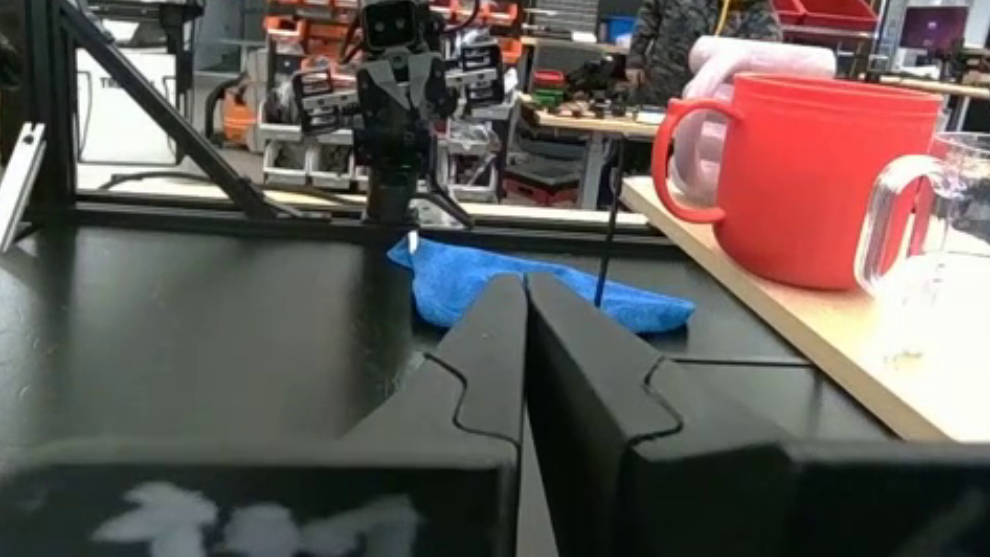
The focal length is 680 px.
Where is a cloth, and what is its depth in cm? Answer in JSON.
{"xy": [453, 266], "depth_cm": 67.1}
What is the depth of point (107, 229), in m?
0.73
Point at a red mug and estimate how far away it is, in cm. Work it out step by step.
Position in the image: (819, 130)
Edges: (771, 279), (804, 79)
Apparent size = √((804 − 771)² + (279 − 79)²) = 203 px
Physical size ≈ 9.4 cm
Distance from the camera = focal length × physical size / apparent size = 680 × 9.4 / 203 = 31.5 cm
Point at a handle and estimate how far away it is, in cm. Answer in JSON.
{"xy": [681, 107], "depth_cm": 32.6}
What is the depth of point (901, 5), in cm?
465.3
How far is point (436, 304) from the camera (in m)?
0.59
